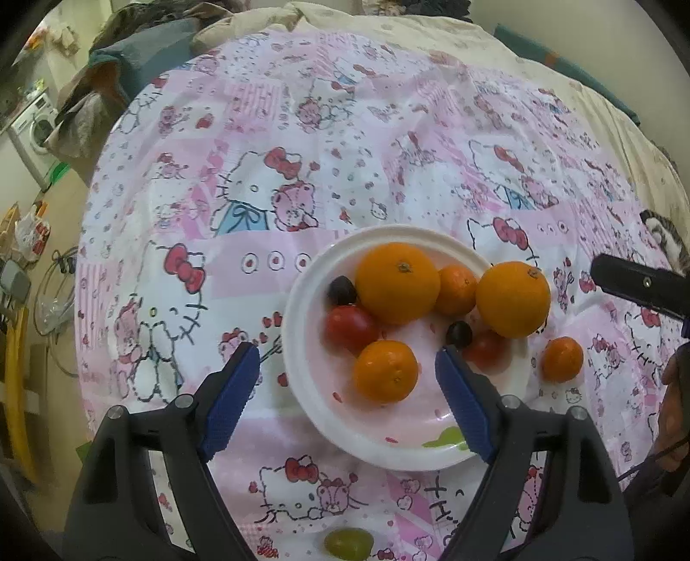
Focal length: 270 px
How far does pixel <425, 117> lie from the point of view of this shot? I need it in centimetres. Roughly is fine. 33 centimetres
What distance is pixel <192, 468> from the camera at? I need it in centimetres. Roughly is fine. 4 centimetres
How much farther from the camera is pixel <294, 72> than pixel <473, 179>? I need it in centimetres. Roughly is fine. 8 centimetres
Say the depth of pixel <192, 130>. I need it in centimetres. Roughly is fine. 28 centimetres
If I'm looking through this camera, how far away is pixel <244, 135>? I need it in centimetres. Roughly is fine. 30 centimetres
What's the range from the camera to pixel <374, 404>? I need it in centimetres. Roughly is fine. 17 centimetres
